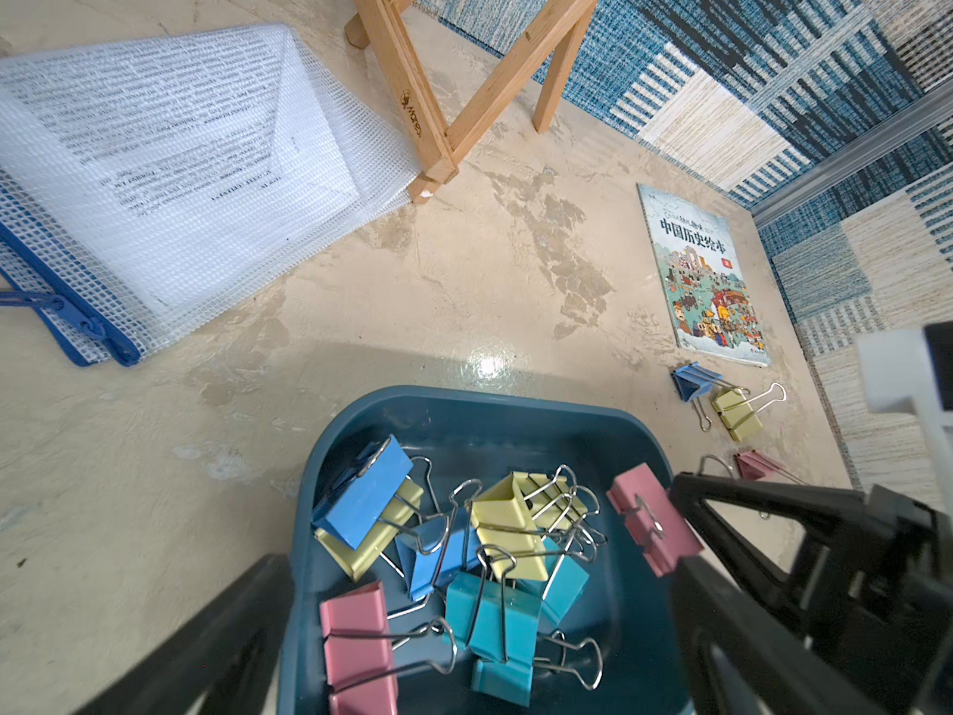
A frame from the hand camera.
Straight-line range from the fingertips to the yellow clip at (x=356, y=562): 4.9 in.
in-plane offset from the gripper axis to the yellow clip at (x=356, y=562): 2.5 in left / 3.4 in down.
